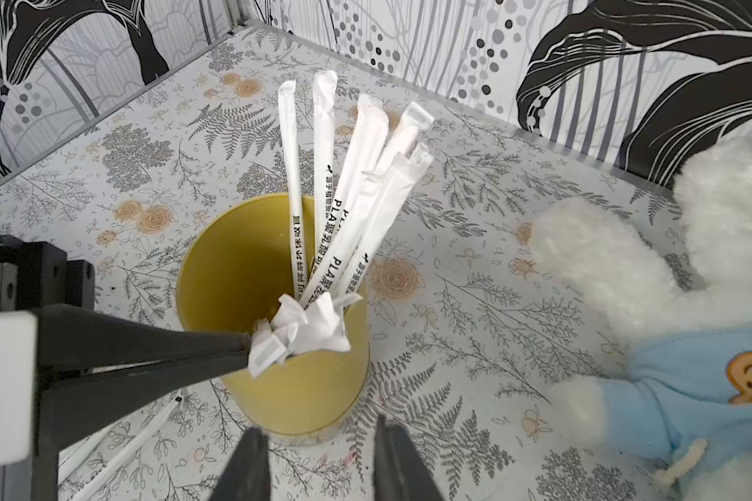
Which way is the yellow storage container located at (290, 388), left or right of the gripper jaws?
Left, I think.
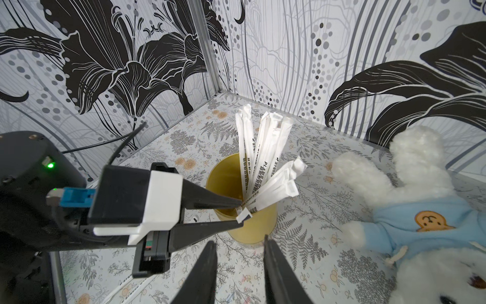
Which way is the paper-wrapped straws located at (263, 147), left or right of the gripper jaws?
Right, I think.
